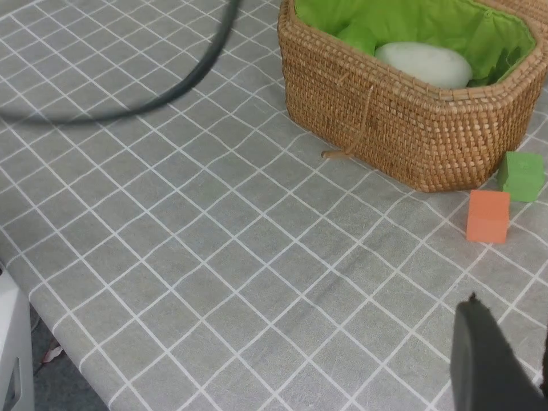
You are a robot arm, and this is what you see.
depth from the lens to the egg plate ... Not in the image
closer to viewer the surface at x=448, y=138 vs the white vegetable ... The surface at x=448, y=138
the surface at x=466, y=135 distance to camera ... 0.463 m
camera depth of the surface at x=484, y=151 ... 0.481 m
